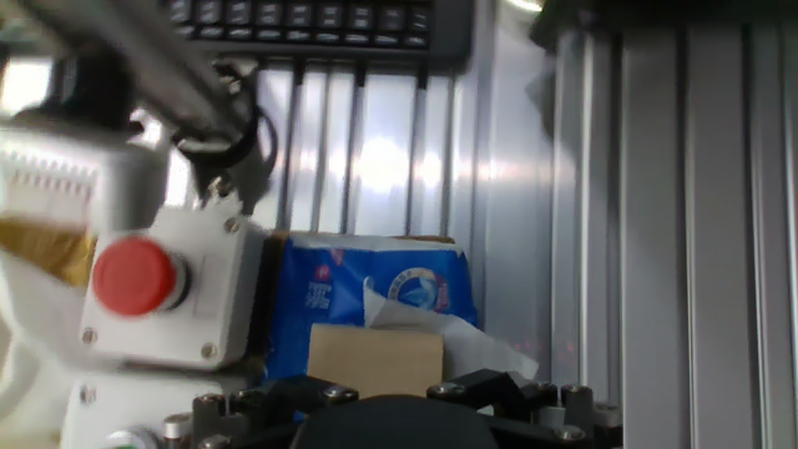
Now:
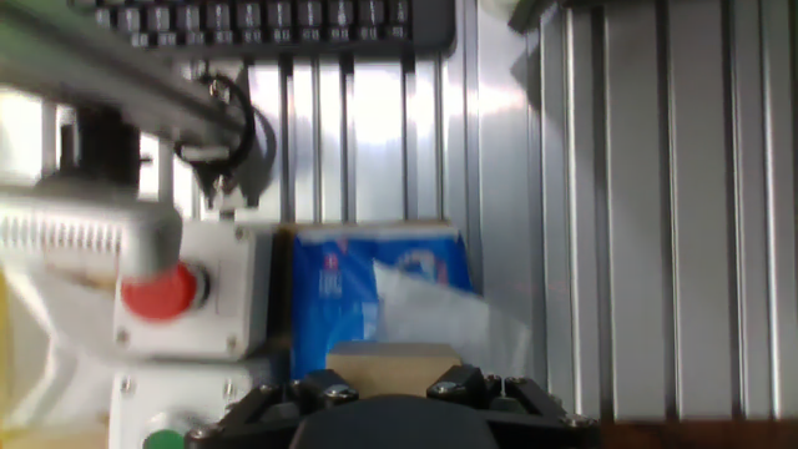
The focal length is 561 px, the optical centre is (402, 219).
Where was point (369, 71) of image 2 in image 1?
[382, 84]
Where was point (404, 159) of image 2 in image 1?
[410, 182]
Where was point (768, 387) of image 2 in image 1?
out of view
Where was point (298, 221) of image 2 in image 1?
[293, 230]
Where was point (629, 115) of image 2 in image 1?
[645, 150]
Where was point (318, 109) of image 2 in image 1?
[326, 120]
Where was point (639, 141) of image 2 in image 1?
[654, 177]
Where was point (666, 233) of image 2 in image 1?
[679, 275]
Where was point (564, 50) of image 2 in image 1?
[582, 79]
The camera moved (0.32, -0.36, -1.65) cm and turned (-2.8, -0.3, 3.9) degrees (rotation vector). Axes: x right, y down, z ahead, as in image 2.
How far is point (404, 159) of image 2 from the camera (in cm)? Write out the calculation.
In image 1: (410, 182)
Lens distortion: small
Corrected for the turn = (410, 182) rotated by (2.8, 0.3, -3.9) degrees = (409, 154)
Parallax in x = 409 - 404 = 5 px, too small to triangulate
Estimated depth ≈ 37.3 cm
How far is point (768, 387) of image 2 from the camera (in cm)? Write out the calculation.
In image 1: out of view, so can't triangulate
Estimated depth ≈ 35.6 cm
